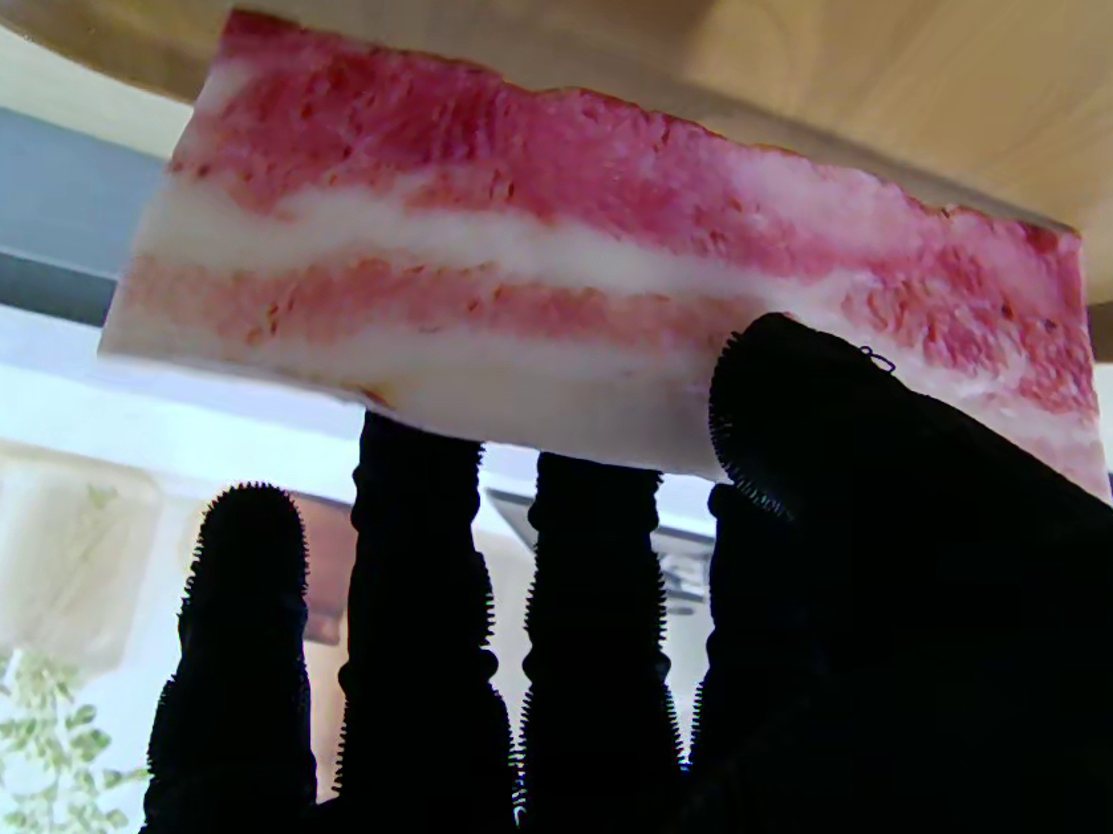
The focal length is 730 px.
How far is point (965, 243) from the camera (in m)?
0.119
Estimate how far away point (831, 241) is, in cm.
11.2
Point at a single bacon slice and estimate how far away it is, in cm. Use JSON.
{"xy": [587, 252], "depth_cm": 10.3}
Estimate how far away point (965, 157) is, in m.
0.120
